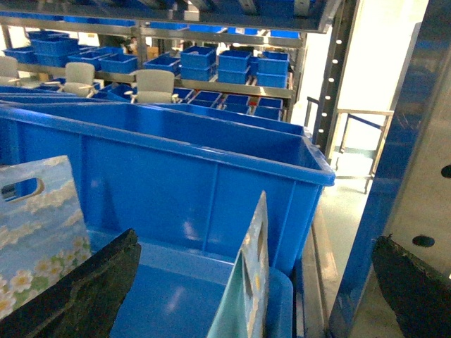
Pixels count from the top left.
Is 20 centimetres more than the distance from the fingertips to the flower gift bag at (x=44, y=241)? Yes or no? no
